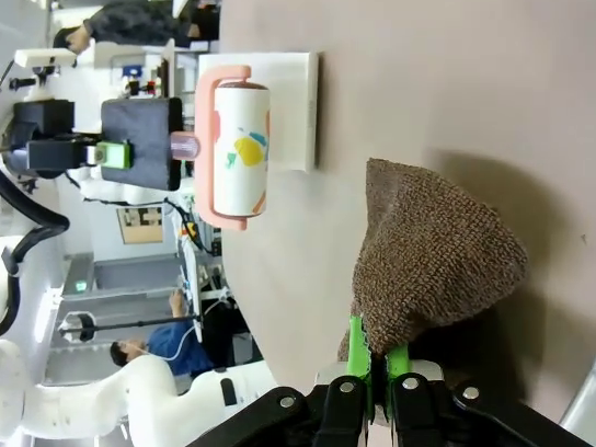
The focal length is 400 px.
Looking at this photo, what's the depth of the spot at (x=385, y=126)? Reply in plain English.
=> The distance between the lens and the spot at (x=385, y=126) is 0.253 m.
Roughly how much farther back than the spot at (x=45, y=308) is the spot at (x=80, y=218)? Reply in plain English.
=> The additional distance from the camera to the spot at (x=80, y=218), beyond the spot at (x=45, y=308), is 0.780 m.
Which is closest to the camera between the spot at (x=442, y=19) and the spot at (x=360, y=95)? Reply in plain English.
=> Of the spot at (x=442, y=19) and the spot at (x=360, y=95), the camera is closer to the spot at (x=442, y=19).
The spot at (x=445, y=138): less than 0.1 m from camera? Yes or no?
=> No
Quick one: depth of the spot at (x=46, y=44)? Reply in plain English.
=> The depth of the spot at (x=46, y=44) is 4.565 m.
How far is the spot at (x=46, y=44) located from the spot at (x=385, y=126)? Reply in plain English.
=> From the spot at (x=46, y=44) to the spot at (x=385, y=126) it is 6.211 m.
